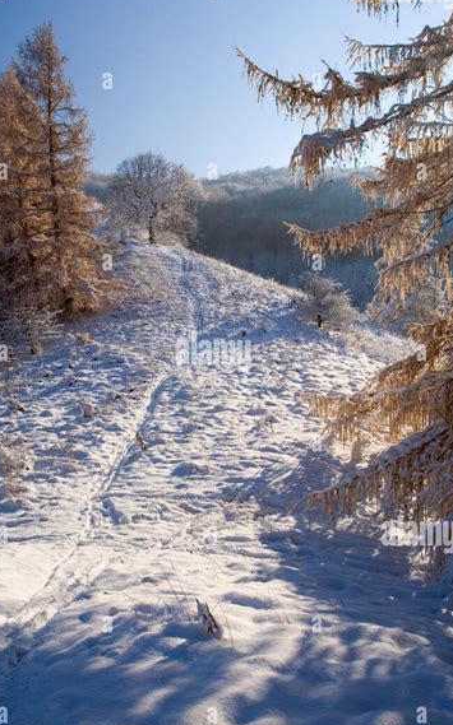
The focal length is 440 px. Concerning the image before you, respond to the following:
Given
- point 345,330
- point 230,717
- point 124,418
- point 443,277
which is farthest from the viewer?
point 345,330

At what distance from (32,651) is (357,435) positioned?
470 cm

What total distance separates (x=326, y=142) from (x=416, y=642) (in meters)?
4.65

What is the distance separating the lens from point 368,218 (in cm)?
516

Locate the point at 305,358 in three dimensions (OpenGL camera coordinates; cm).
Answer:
(280, 11, -1574)

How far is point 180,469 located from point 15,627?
458cm

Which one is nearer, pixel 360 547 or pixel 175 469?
pixel 360 547

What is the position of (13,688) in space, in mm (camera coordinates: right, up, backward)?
(-1502, -2302, -2915)

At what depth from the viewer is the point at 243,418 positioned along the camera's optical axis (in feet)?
35.1

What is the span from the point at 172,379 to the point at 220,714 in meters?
11.0

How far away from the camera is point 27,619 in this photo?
379 cm

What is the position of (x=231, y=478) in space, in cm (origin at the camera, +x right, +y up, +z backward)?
(8, -209, -776)

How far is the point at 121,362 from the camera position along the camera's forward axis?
14465 mm

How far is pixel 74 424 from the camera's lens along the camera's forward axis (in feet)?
32.7

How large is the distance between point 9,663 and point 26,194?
55.1 ft

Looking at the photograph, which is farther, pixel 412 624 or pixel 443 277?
pixel 443 277

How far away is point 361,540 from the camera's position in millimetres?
5977

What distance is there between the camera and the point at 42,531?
19.3 ft

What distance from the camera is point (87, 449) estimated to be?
8.87 meters

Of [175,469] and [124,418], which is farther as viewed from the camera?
[124,418]

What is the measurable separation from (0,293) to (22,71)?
26.4 ft

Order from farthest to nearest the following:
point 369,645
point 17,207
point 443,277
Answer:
point 17,207 > point 443,277 > point 369,645

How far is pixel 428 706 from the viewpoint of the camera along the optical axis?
9.24ft
